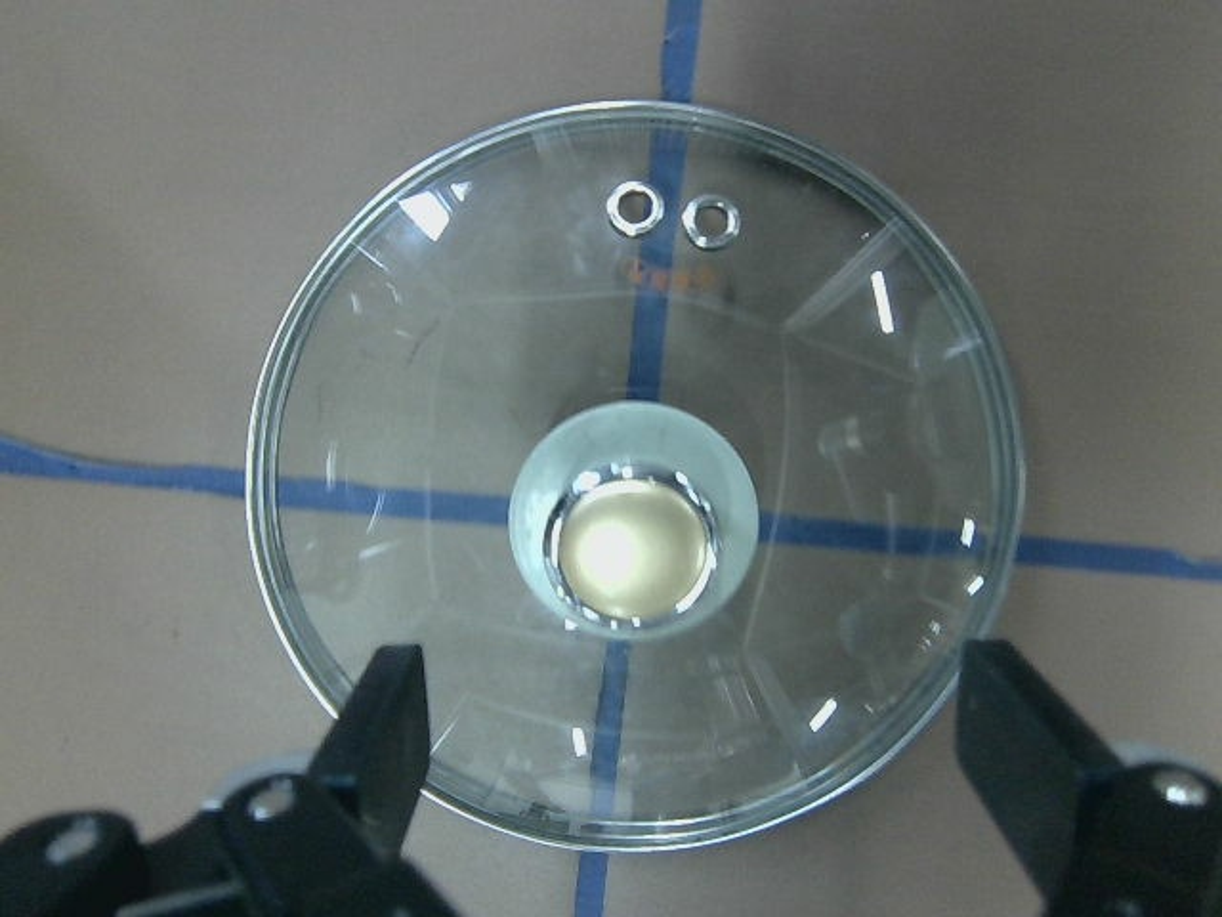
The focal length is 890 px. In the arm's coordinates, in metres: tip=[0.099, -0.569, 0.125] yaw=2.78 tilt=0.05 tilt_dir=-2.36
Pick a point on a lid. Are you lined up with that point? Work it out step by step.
Lid: at (634, 425)
Where the gripper would land: (674, 571)
Error right in the picture: about -0.008 m
Error up in the picture: about 0.033 m
Picture right, in the arm's axes = (cos(yaw), sin(yaw)) = (cos(2.78), sin(2.78)) = (-0.935, 0.354)
Picture up, in the arm's axes = (-sin(yaw), cos(yaw)) = (-0.354, -0.935)
Move = error right * picture right + error up * picture up = -0.008 * (-0.935, 0.354) + 0.033 * (-0.354, -0.935) = (-0.004, -0.034) m
Target = tip + move = (0.099, -0.569) + (-0.004, -0.034) = (0.095, -0.603) m
Distance to move = sqrt((-0.004)^2 + (-0.034)^2) = 0.034 m
Lined up (within 0.02 m)? 0.034 >= 0.02, so no
